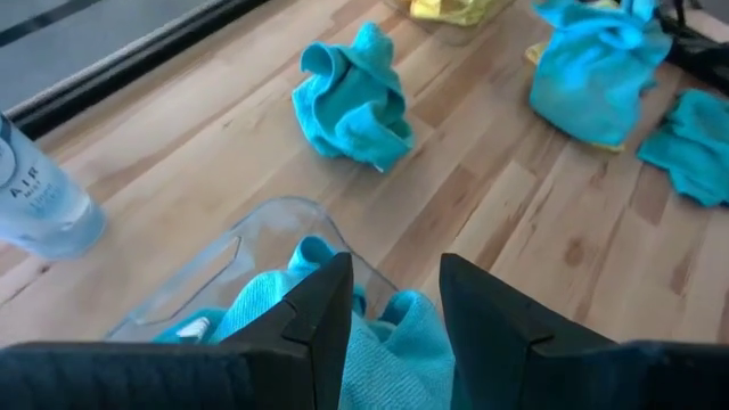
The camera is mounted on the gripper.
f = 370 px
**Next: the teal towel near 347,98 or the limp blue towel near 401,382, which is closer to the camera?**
The limp blue towel.

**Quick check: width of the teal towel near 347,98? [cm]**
Approx. 10.8 cm.

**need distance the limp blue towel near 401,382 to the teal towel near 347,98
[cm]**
Approx. 25.7 cm.

